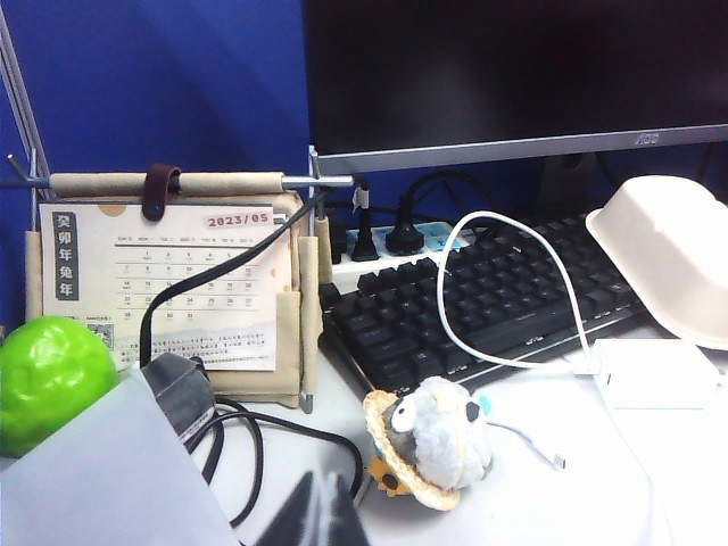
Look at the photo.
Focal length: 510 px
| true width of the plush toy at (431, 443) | 5.9 cm |
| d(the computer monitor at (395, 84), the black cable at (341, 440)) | 26.3 cm |
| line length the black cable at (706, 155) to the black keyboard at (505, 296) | 35.7 cm |
